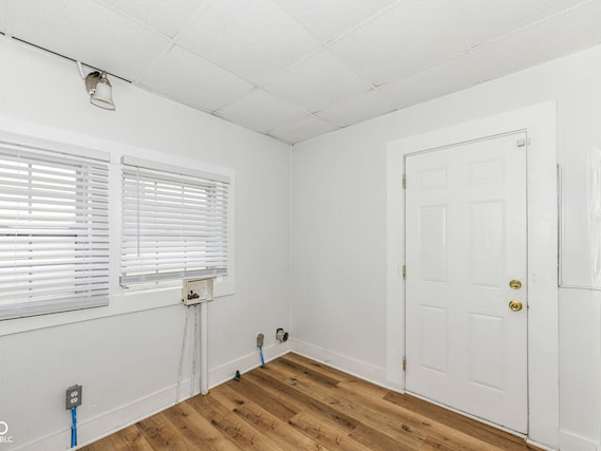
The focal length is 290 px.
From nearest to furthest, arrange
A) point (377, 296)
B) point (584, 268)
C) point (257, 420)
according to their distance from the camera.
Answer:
1. point (584, 268)
2. point (257, 420)
3. point (377, 296)

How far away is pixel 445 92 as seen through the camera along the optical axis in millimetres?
2307

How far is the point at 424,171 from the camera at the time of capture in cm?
248

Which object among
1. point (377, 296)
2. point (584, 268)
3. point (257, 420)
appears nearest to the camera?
point (584, 268)

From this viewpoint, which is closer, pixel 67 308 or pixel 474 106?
pixel 67 308

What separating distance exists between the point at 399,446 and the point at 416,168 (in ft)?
6.82

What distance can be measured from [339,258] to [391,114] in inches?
58.5

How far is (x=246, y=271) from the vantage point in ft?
9.93

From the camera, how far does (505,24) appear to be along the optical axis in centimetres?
160

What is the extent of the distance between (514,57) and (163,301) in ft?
10.1

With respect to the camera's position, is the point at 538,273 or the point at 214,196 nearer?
the point at 538,273

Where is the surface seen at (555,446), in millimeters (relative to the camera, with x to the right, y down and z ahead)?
(1627, 1409, 1846)

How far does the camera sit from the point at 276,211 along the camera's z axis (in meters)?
3.36

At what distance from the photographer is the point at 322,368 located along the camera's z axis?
3.03m

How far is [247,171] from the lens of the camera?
3.05m

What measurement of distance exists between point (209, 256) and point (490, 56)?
103 inches

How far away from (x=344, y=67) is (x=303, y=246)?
1956 millimetres

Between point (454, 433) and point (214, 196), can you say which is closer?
point (454, 433)

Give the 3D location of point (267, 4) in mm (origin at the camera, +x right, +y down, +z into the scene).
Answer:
(-165, -1120, 1476)

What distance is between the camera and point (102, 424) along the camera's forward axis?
2020mm

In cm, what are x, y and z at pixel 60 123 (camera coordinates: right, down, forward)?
(-156, -67, 190)

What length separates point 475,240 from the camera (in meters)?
2.21

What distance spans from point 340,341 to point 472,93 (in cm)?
254
